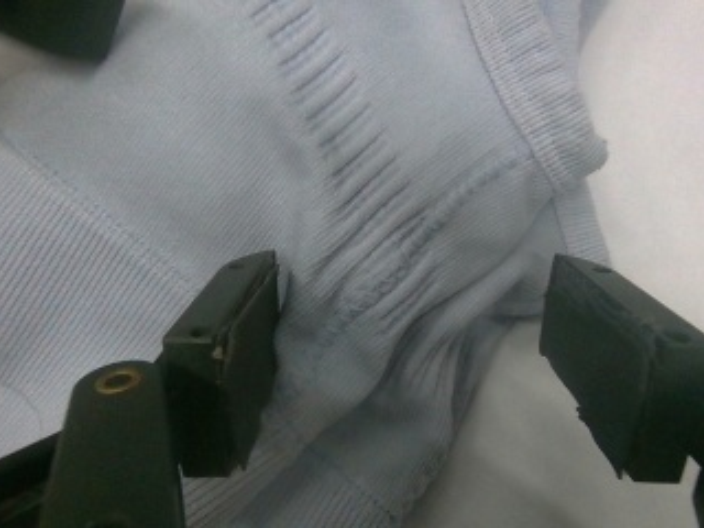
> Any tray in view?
nope
> Give a pixel on a ribbed hem, and its distance along the optical axis in centimeters.
x=540, y=91, 9.6 cm
